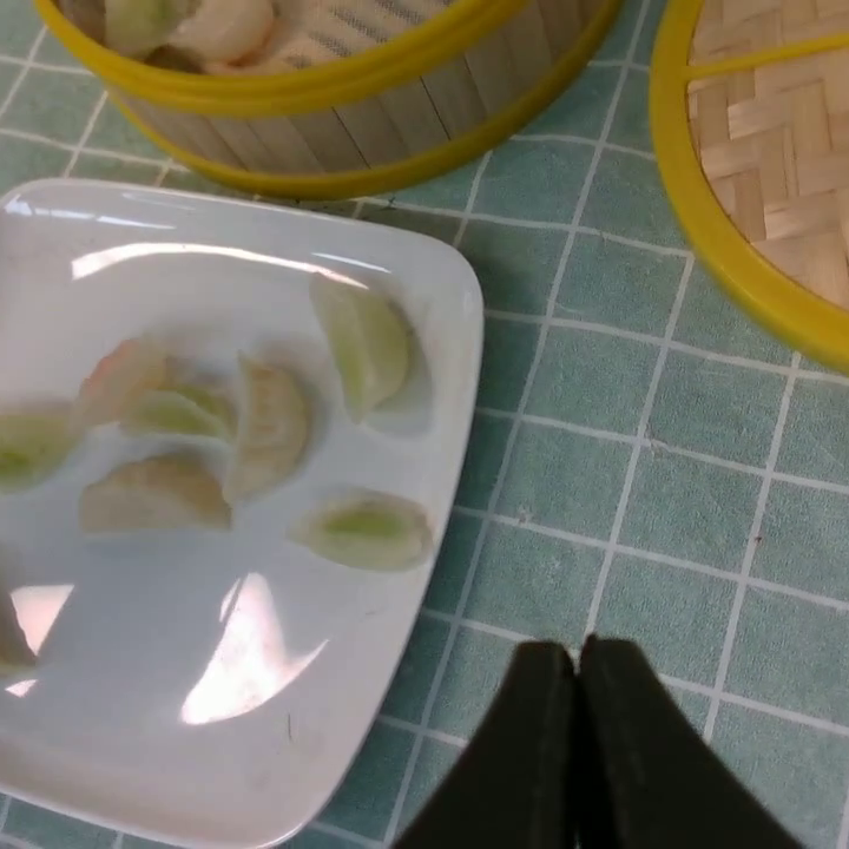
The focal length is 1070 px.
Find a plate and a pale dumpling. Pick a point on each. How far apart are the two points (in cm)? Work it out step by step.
Plate: at (178, 729), depth ≈ 38.7 cm
Pale dumpling: at (157, 493), depth ≈ 40.4 cm
Gap in the image plane ≈ 8.5 cm
Depth gap = 40.4 - 38.7 = 1.7 cm
Distance = √(gap in the image plane² + depth gap²) = √(8.5² + 1.7²) = 8.7 cm
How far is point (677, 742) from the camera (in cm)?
9.1
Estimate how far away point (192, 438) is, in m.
0.418
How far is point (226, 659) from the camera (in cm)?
39.1
